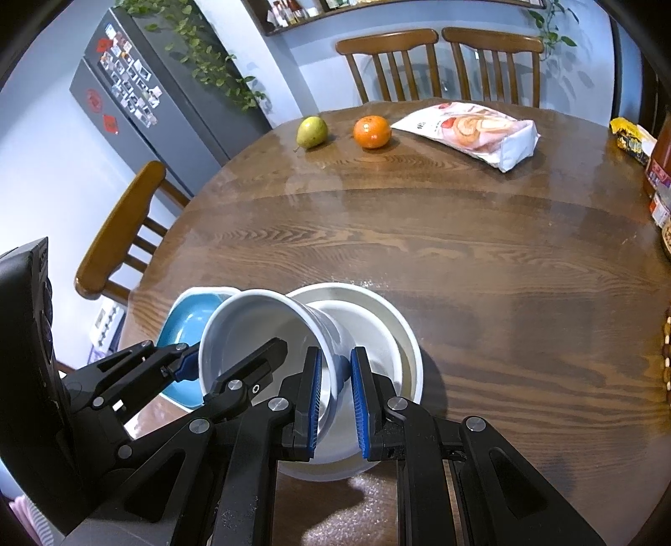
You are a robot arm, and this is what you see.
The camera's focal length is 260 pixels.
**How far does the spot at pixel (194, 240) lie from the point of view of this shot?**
16.6 inches

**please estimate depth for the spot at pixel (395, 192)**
11.9 inches

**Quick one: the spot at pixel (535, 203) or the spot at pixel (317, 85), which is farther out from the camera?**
the spot at pixel (317, 85)

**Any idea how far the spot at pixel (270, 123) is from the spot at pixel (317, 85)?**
13.8 inches

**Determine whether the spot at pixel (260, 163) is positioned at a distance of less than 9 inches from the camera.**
no

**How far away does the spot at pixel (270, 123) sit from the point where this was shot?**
49.0 inches

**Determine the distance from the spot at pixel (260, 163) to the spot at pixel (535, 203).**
19.6 inches

